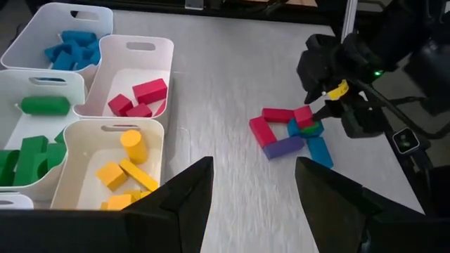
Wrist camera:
What's the red block at (150, 91)'s width? In millimeters, please. Roughly is fine. Leave out the unit.
37
What's the depth of the red block at (150, 91) in this frame? In millimeters, please. Roughly is fine. Leave out the unit.
432
Distance of the blue block at (319, 146) from the lens? In millimeters, please. Roughly is fine. Leave out the unit.
430
